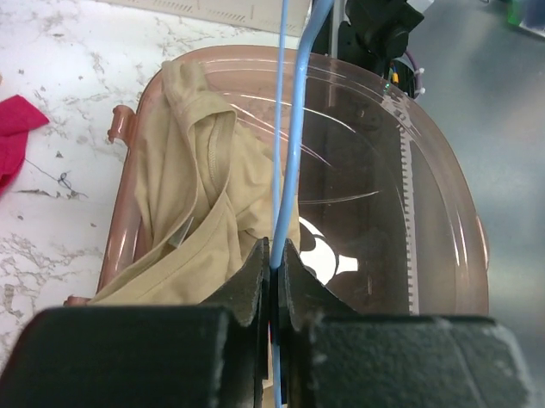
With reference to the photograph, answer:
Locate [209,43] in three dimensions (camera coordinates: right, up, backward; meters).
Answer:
(-0.095, 0.244, -0.512)

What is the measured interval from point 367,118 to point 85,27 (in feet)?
1.381

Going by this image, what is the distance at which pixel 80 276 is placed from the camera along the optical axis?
0.370 meters

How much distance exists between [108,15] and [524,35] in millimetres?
739

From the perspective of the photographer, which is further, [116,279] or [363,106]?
[363,106]

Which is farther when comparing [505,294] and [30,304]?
[505,294]

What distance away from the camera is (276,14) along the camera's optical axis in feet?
1.659

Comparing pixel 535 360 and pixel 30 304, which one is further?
pixel 535 360

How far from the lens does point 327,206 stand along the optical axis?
0.441m

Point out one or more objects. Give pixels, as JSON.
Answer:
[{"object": "light-blue hanger", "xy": [295, 135]}]

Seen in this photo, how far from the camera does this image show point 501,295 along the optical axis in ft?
1.414

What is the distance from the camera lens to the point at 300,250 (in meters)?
0.415

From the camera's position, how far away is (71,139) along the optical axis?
423 millimetres

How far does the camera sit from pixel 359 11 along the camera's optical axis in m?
0.416

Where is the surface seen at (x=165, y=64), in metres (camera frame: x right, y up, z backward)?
(-0.103, 0.134, -0.326)

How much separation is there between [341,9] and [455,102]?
9.93 inches

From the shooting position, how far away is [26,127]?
1.350ft

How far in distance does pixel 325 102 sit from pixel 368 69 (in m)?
0.104
